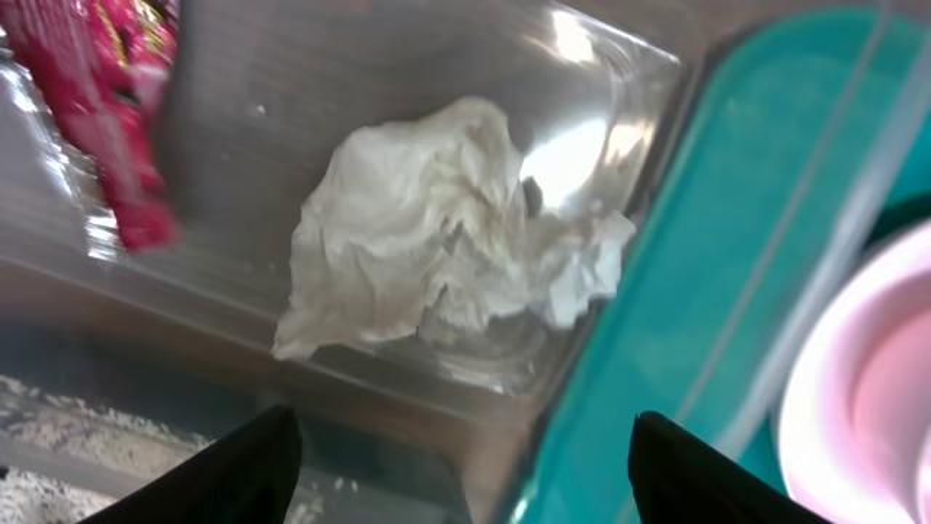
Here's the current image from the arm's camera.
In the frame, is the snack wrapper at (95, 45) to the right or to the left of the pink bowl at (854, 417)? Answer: left
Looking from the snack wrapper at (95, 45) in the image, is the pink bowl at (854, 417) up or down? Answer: down
